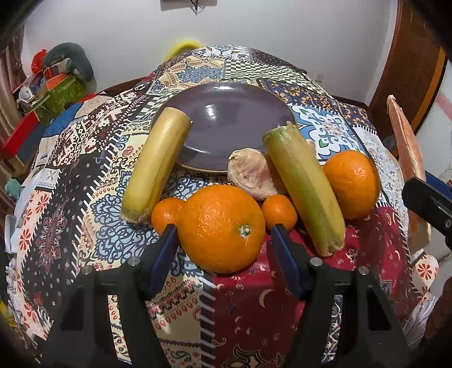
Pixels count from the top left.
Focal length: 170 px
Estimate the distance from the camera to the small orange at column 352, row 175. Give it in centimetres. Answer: 11.8 centimeters
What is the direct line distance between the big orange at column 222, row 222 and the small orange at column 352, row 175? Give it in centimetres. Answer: 11.4 centimeters
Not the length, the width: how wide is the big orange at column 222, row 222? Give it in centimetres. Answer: 5.6 centimeters
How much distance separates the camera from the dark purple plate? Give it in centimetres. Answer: 23.2 centimeters
